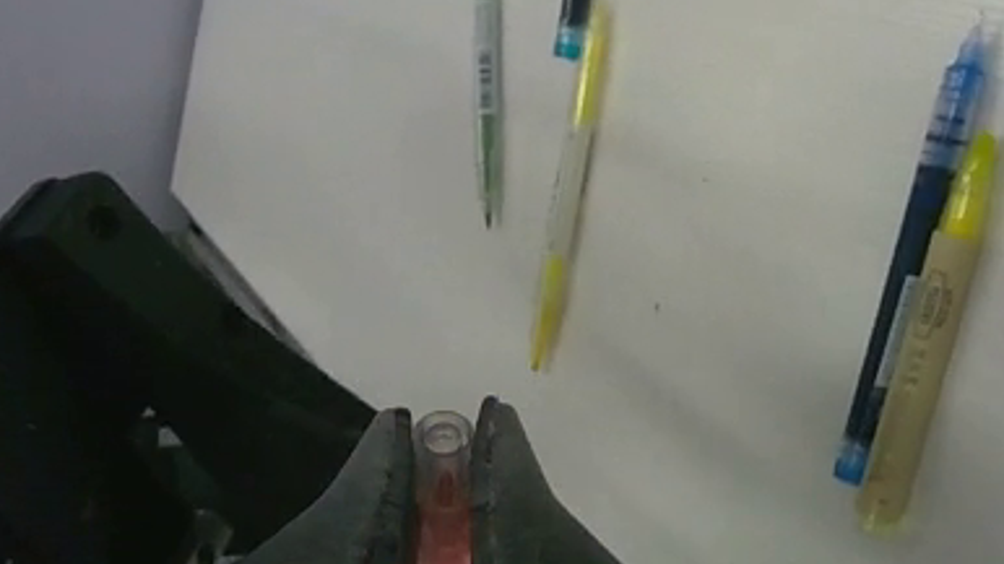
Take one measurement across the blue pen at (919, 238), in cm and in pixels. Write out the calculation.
Actual span ≈ 11.9 cm
Edges: (851, 481), (979, 28)
Apparent span = √((979 - 851)² + (481 - 28)²) = 471 px
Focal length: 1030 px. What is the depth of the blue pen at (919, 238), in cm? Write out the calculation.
Distance from the camera = focal length · actual span / apparent span = 1030 · 11.9 / 471 = 26.0 cm
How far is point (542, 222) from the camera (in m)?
0.40
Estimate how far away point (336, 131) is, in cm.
53.7
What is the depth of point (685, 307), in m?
0.33
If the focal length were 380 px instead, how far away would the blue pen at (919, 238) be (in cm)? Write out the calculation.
Distance from the camera = focal length · actual span / apparent span = 380 · 11.9 / 471 = 9.6 cm
